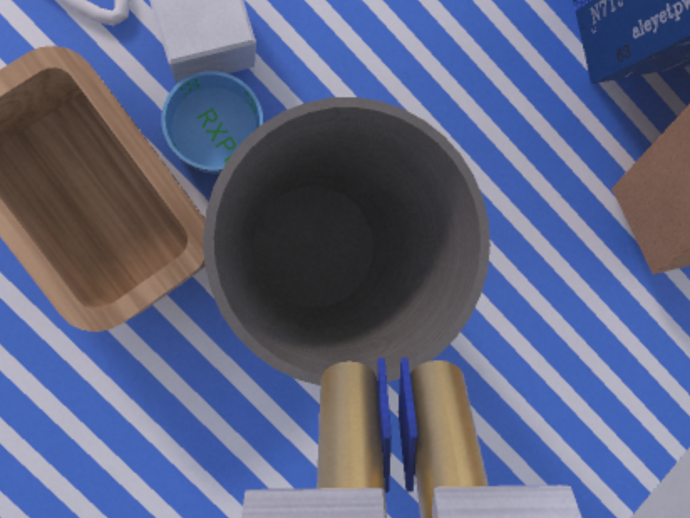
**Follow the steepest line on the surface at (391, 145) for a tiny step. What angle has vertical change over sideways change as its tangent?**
83°.

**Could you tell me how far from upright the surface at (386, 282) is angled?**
7°.

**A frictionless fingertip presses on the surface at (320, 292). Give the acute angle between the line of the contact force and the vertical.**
0°.

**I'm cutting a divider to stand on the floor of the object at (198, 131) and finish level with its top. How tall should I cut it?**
0.017 meters.

